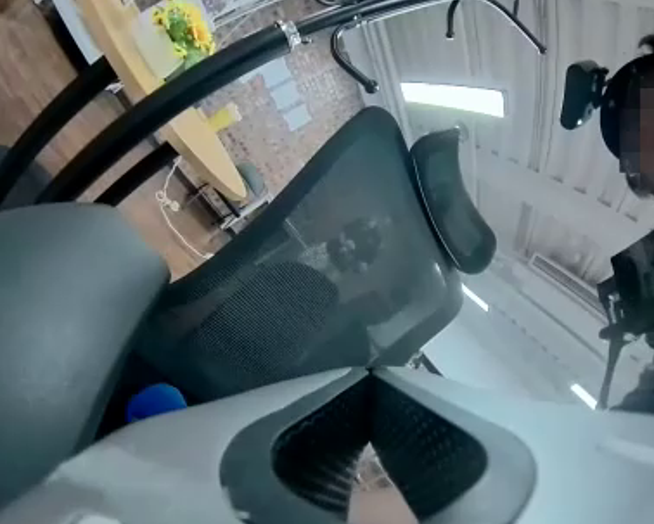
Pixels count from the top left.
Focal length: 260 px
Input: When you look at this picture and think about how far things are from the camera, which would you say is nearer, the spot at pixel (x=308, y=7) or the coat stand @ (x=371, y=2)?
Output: The coat stand @ (x=371, y=2).
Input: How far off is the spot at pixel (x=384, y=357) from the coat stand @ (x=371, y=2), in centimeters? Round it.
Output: 62 centimeters.
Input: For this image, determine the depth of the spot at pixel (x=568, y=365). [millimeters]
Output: 2519 millimeters.
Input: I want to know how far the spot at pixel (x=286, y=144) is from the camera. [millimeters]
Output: 2646 millimeters.
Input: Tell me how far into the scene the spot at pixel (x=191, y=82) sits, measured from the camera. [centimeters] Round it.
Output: 28 centimeters.
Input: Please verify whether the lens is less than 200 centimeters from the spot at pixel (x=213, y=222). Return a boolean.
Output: False
